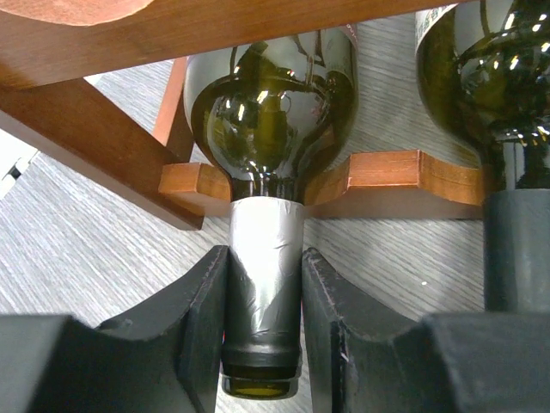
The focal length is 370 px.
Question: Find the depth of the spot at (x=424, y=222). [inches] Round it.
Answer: 7 inches

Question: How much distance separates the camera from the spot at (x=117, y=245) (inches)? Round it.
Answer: 9 inches

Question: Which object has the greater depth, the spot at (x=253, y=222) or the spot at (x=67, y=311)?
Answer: The spot at (x=67, y=311)

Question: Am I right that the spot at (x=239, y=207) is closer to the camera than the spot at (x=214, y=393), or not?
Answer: No

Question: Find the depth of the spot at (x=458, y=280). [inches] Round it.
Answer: 6 inches

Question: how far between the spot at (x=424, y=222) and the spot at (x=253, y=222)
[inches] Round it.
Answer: 3 inches

